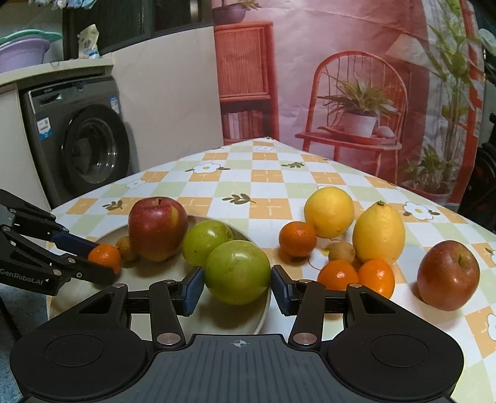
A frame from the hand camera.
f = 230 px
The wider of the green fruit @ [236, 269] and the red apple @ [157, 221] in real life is the red apple.
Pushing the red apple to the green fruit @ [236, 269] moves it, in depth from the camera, closer
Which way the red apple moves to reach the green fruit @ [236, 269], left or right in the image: right.
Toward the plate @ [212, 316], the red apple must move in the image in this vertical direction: down.
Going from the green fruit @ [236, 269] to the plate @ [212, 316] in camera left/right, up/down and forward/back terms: 2 cm to the left, 5 cm down and 4 cm forward.
